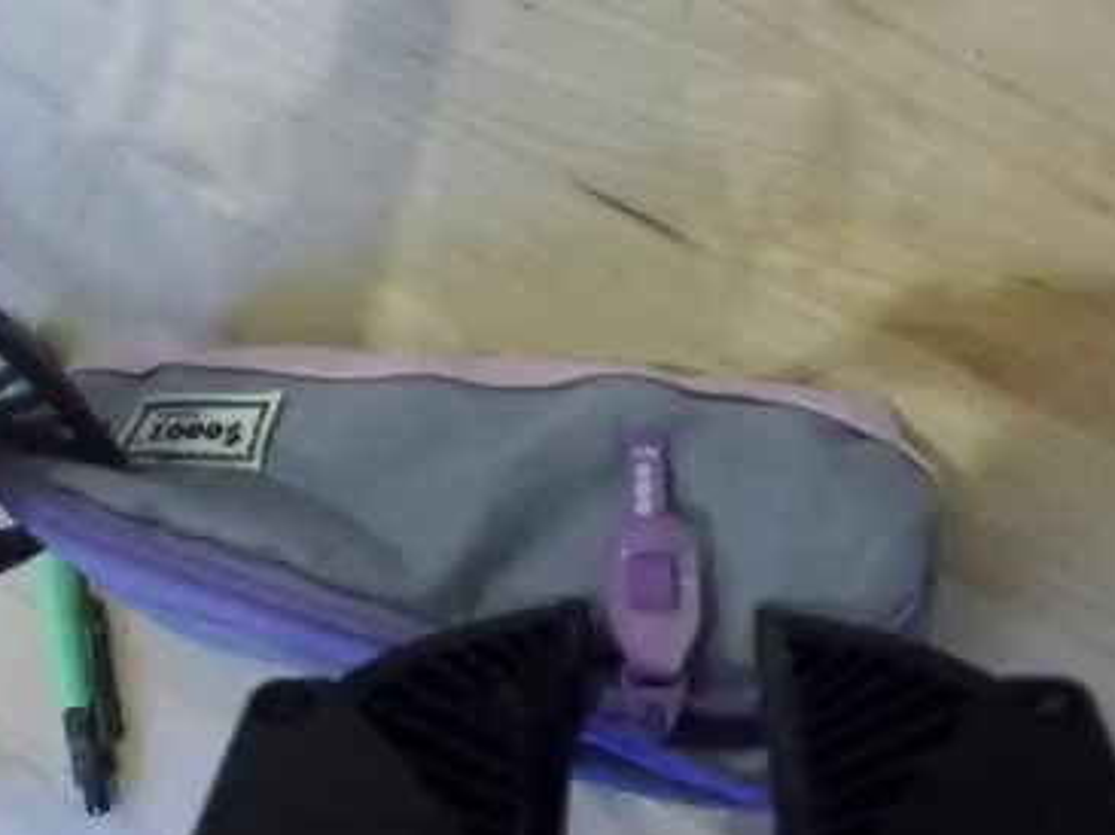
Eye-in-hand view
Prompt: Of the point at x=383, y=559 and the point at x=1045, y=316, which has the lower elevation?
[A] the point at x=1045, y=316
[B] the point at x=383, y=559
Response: A

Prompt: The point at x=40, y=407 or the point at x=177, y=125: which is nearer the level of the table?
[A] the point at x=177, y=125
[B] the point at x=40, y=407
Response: A

